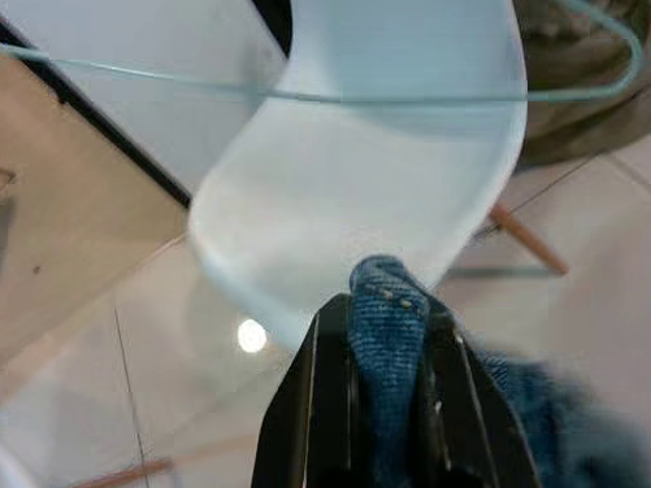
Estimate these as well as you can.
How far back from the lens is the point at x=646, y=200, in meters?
The camera is 1.01 m from the point at x=646, y=200.
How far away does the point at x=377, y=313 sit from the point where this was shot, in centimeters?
The point at x=377, y=313 sits about 8 cm away.
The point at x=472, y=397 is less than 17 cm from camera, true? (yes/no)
Yes
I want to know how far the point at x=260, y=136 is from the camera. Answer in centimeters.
Somewhere near 85 cm.
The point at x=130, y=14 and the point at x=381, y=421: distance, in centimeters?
It's about 96 cm.
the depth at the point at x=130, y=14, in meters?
Its depth is about 0.88 m.
